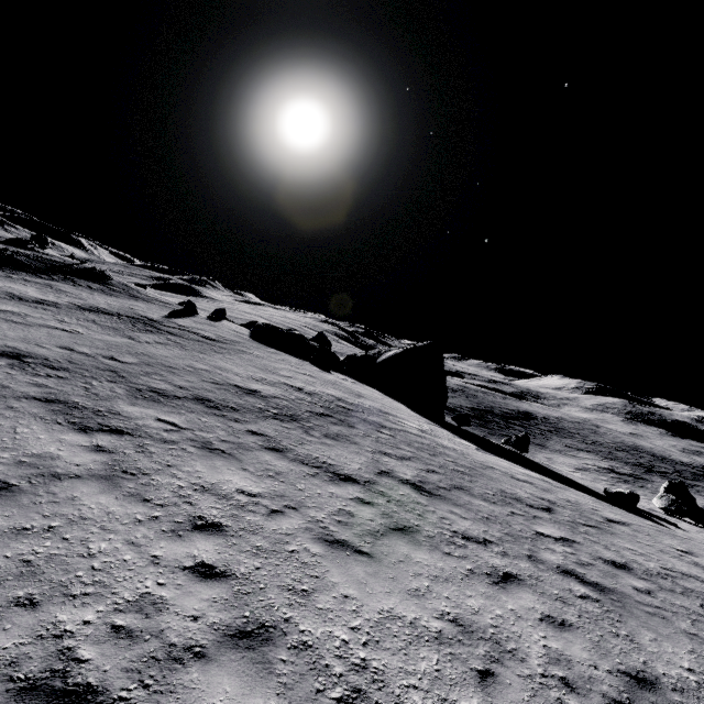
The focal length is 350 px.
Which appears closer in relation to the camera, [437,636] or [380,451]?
[437,636]

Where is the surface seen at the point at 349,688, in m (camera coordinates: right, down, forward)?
(-0.03, 3.76, 3.93)

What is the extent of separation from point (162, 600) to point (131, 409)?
679 cm

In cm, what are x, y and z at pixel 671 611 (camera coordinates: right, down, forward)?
(669, 542, 737)

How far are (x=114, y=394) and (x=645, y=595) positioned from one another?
47.2 ft

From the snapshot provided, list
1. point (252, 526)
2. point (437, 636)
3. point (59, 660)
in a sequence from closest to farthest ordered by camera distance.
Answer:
point (59, 660), point (437, 636), point (252, 526)

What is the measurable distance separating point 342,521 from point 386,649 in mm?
2786

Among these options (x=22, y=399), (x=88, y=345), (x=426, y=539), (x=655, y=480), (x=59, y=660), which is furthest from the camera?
(x=655, y=480)

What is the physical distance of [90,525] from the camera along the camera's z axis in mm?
5195

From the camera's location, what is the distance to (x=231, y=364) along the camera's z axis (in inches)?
764

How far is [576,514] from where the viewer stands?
1165cm

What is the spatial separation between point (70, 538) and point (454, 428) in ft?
73.7

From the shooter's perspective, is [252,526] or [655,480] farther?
[655,480]

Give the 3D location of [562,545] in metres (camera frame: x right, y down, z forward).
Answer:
(5.40, 4.95, 9.02)

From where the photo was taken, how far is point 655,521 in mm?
13820

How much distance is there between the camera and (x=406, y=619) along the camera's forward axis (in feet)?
16.9

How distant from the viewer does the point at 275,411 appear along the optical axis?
13.3 metres

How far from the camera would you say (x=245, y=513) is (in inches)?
260

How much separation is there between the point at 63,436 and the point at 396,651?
7534 millimetres

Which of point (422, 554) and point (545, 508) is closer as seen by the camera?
point (422, 554)

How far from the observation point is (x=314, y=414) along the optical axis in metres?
14.6

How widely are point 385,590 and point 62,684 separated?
4.08 m

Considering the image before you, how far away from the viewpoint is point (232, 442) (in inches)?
376
